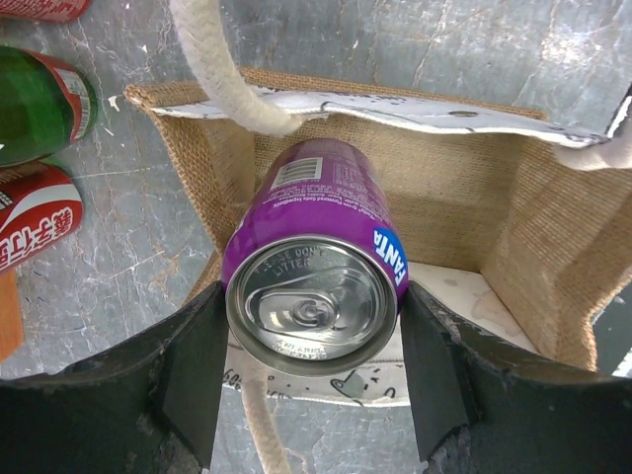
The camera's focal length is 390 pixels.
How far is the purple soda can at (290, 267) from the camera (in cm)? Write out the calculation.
Real size ≈ 5.9 cm
Endpoints: (226, 290), (394, 232)
Apparent size = sqrt((394 - 226)^2 + (290 - 232)^2) = 178 px
Depth = focal length * real size / apparent size = 390 * 5.9 / 178 = 12.9 cm
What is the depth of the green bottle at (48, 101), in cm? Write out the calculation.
Real size ≈ 6.2 cm
Endpoints: (48, 56), (48, 154)
Apparent size = 154 - 56 = 98 px
Depth = focal length * real size / apparent size = 390 * 6.2 / 98 = 24.7 cm
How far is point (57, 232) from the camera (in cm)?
28.2
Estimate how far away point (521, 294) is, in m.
0.231
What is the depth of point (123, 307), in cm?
35.3
